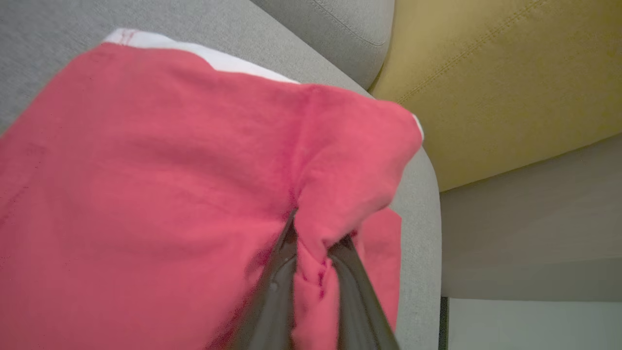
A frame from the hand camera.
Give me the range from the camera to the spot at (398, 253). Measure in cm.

about 24.5 cm

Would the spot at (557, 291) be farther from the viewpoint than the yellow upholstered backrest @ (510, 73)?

yes

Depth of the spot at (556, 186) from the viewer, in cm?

about 42.2 cm

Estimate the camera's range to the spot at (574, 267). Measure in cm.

about 37.7 cm

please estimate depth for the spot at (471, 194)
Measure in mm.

about 554 mm

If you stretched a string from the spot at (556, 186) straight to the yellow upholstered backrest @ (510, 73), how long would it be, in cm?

about 25.2 cm

